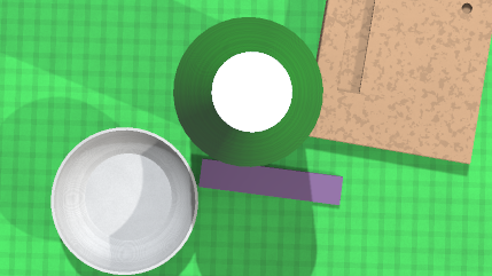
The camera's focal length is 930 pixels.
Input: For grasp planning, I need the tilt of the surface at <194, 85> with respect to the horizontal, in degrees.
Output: 64°.
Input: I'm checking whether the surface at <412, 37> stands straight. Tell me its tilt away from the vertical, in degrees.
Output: 90°.
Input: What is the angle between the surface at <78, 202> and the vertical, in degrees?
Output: 45°.
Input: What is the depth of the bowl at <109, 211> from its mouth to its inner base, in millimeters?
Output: 20 mm.
